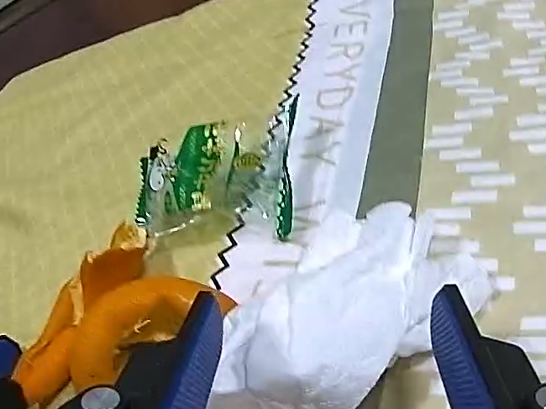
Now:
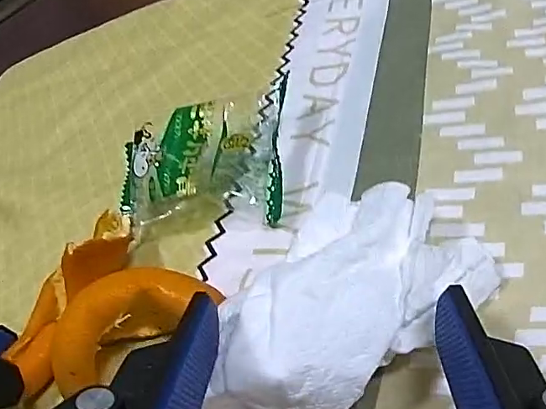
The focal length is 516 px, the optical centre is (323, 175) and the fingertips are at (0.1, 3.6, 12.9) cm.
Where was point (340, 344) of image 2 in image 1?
[353, 347]
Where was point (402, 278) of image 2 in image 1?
[407, 289]
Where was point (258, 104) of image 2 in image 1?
[268, 124]
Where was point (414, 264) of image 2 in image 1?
[416, 277]
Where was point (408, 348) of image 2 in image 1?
[410, 351]
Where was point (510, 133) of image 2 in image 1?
[504, 158]
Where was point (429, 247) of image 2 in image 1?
[429, 261]
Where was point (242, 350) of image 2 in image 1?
[262, 352]
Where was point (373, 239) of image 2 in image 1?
[379, 254]
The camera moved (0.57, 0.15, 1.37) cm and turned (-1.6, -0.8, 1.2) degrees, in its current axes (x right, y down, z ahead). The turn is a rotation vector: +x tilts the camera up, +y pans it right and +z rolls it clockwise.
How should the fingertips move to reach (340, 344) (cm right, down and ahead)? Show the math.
In image 1: (353, 347)
Lens distortion: too large to triangulate
Estimated depth ≈ 11.9 cm
Right of the camera ≈ 0.4 cm
Down from the camera ≈ 4.1 cm
Offset = (right, down, depth) - fingertips = (0.4, 4.1, 11.9) - (0.1, 3.6, 12.9) = (0.3, 0.5, -1.0) cm
Between the fingers? yes
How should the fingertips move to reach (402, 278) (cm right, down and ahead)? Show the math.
In image 1: (407, 289)
Lens distortion: too large to triangulate
Estimated depth ≈ 12.9 cm
Right of the camera = (x - centre x) · depth / focal length = (402 - 323) · 12.9 / 516 = 2.0 cm
Down from the camera = (y - centre y) · depth / focal length = (278 - 175) · 12.9 / 516 = 2.6 cm
Offset = (right, down, depth) - fingertips = (2.0, 2.6, 12.9) - (0.1, 3.6, 12.9) = (1.9, -1.0, 0.0) cm
Between the fingers? yes
